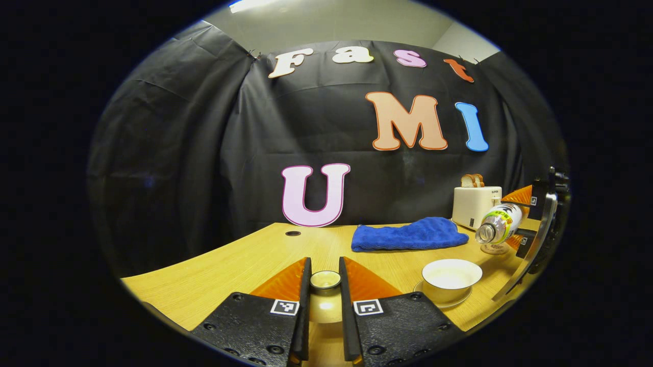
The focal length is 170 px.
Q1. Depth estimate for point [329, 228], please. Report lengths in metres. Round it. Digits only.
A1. 0.65

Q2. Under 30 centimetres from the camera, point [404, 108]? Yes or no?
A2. no

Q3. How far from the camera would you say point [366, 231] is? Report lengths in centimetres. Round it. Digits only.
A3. 47

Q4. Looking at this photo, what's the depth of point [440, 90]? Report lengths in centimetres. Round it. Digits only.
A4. 58

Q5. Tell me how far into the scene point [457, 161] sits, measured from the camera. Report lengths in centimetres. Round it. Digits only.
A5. 60

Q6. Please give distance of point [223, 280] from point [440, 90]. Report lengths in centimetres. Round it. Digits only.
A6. 118

